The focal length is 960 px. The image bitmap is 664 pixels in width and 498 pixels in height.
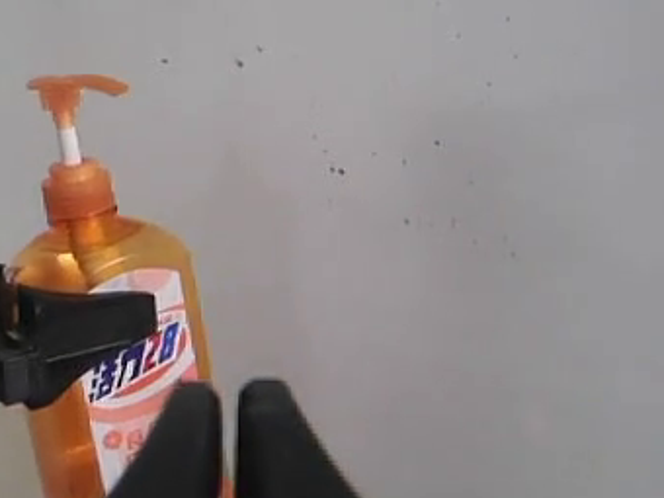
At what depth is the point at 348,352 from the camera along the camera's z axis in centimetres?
86.2

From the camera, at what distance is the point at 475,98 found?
745 millimetres

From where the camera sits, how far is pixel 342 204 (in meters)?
0.835

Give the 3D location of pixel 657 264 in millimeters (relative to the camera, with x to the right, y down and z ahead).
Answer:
(223, 10, 694)

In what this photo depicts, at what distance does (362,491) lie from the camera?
2.897ft

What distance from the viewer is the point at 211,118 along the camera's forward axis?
90.1cm

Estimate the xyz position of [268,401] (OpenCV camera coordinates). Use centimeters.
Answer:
(-0.7, 1.8, 11.2)

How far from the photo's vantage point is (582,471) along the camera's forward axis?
0.759 meters

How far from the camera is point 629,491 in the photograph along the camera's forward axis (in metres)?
0.740

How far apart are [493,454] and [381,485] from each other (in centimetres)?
11.8

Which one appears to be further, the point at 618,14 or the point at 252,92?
the point at 252,92

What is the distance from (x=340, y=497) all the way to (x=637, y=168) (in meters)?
0.638

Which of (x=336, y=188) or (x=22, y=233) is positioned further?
(x=22, y=233)

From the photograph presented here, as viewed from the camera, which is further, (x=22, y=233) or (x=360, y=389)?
(x=22, y=233)

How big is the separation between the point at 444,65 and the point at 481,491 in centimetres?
34.5

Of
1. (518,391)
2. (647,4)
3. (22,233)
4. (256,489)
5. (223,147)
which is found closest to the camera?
(256,489)

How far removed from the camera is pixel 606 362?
73.0cm

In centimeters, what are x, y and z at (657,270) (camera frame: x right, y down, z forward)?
(22.3, 1.4, 69.5)

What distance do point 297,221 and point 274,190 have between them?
0.037 m

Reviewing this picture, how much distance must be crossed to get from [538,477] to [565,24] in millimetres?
346

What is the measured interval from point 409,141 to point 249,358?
0.282 m

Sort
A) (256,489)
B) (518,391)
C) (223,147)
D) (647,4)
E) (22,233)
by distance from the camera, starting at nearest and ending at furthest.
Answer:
(256,489)
(647,4)
(518,391)
(223,147)
(22,233)

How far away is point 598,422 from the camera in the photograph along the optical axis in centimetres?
74.2
